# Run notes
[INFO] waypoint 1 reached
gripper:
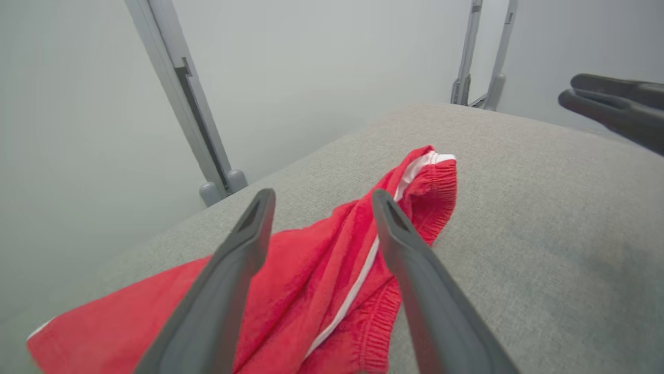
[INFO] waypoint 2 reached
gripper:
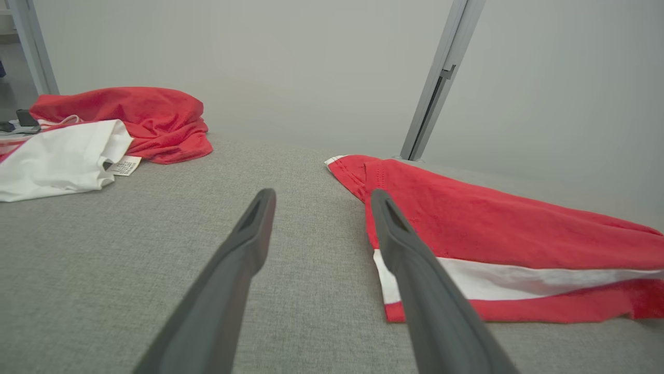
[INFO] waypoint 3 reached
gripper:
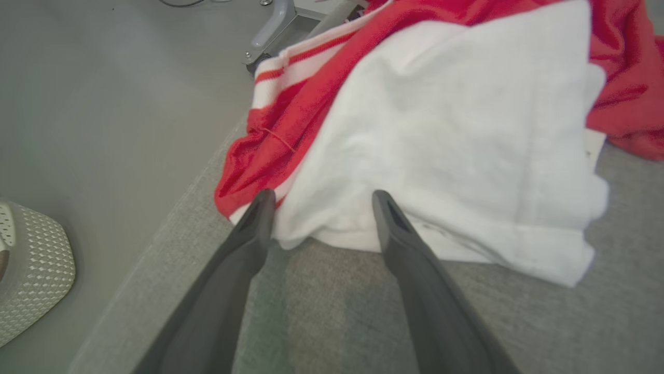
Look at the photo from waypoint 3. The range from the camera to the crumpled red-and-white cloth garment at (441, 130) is 9.1 cm.
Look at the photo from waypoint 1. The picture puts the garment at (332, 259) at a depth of 16.9 cm.
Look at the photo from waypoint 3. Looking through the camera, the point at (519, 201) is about 8.2 cm away.
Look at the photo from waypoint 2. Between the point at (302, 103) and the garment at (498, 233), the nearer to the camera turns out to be the garment at (498, 233).
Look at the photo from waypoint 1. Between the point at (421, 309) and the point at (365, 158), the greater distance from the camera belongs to the point at (365, 158).
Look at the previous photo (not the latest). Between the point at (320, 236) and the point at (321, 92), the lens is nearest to the point at (320, 236).
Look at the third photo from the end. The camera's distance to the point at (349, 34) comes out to 64.9 cm.
